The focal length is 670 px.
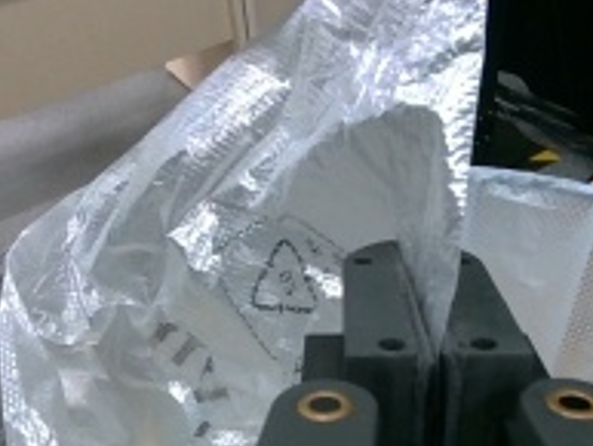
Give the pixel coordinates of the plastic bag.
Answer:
(213, 302)

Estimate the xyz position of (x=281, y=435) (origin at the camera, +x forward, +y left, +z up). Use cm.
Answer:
(6.6, 0.1, -2.1)

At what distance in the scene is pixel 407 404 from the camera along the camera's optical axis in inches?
3.11

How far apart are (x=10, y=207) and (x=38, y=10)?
0.600 metres

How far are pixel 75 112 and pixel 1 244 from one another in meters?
0.609

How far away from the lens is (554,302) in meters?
0.321

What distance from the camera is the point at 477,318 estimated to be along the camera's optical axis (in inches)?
3.38

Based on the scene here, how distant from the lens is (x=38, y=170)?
6.472ft

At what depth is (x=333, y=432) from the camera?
6.6 cm

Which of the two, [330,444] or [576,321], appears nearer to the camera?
[330,444]

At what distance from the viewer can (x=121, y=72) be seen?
5.392 feet

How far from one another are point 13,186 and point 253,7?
833 mm

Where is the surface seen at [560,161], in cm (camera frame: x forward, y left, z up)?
(177.8, -72.6, 16.9)

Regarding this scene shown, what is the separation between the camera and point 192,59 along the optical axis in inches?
83.26

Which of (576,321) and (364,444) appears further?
(576,321)

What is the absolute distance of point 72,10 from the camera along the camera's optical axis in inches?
59.21

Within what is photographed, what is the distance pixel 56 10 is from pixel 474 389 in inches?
61.95
